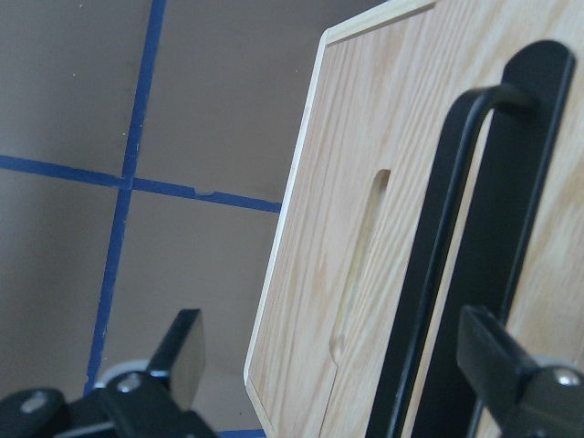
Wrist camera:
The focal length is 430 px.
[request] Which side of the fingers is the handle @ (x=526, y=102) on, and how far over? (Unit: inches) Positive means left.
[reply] -2.6
